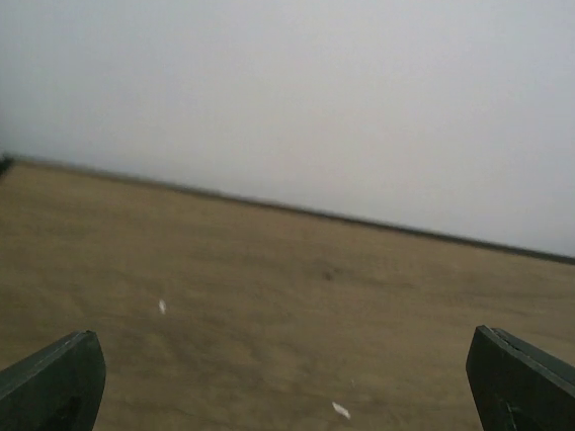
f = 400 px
Query: Depth-wise, point (445, 41) or point (433, 205): which comes first?
Result: point (445, 41)
Query: Which one is deeper in the image, point (534, 400) or point (537, 145)?
Result: Point (537, 145) lies farther out.
Query: In the actual world, point (537, 145) is how far from point (445, 41)?
Result: Around 18.0 cm, point to point.
Query: Tell me the distance between the camera and point (281, 245).
Result: 45.7 cm or so.
Query: Is the camera more than 85 cm away from point (454, 214)?
Result: no
Query: Roughly how far is point (281, 245) from point (433, 205) in the actual scene?
Result: About 22.0 cm apart.
Query: How much distance separates the camera from point (457, 302)?
Result: That's 45.3 cm.
